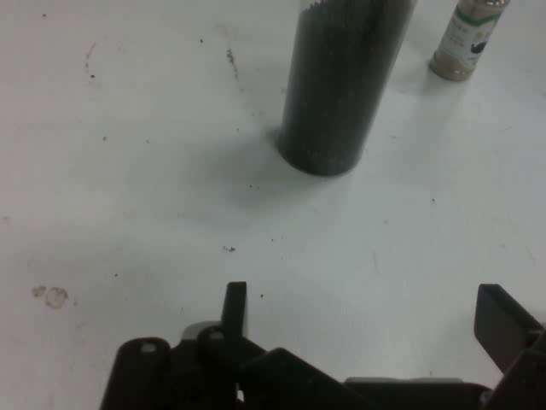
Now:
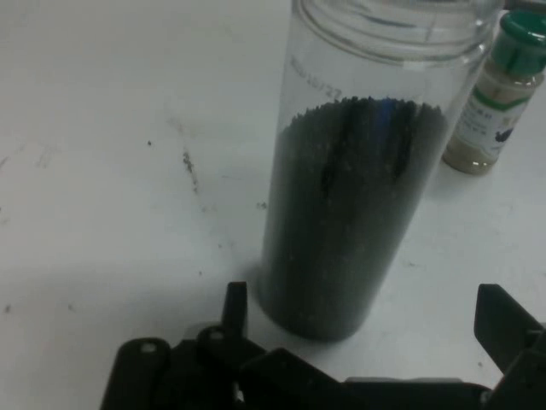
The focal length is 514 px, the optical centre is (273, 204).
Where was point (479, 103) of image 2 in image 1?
[459, 20]
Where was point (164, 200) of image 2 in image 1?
[212, 80]
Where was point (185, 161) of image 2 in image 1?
[228, 55]
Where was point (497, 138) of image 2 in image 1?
[472, 50]
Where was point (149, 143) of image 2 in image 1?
[201, 41]
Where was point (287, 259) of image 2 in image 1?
[301, 105]
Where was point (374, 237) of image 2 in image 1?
[360, 84]
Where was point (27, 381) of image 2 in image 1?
[120, 181]
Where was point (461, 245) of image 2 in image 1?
[435, 128]
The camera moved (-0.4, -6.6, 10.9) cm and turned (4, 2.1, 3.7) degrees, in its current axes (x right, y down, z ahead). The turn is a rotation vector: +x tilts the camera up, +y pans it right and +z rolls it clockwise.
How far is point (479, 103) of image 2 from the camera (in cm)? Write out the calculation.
Match in image 1: (459, 20)
Lens distortion: small
Corrected for the turn = (459, 20) rotated by (-4, -2.1, -3.7) degrees = (423, 51)
Disparity in x = 423 - 479 = -56 px
Pixels from centre = 423 - 273 = 150 px
Depth = (focal length * move right - pixels from centre * move ahead) / disparity = (514 * (-0.4) - 150 * 10.9) / (-56) = (-205.6 - 1635) / (-56) = -1840.6 / (-56) = 32.9 cm
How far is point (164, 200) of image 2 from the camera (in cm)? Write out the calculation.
Match in image 1: (212, 80)
Lens distortion: small
Corrected for the turn = (212, 80) rotated by (-4, -2.1, -3.7) degrees = (187, 122)
Disparity in y = 122 - 200 = -78 px
Pixels from centre = 122 - 204 = -82 px
Depth = (focal length * move down - pixels from centre * move ahead) / disparity = (514 * (-6.6) - (-82) * 10.9) / (-78) = (-3392.4 - (-893.8)) / (-78) = -2498.6 / (-78) = 32.0 cm
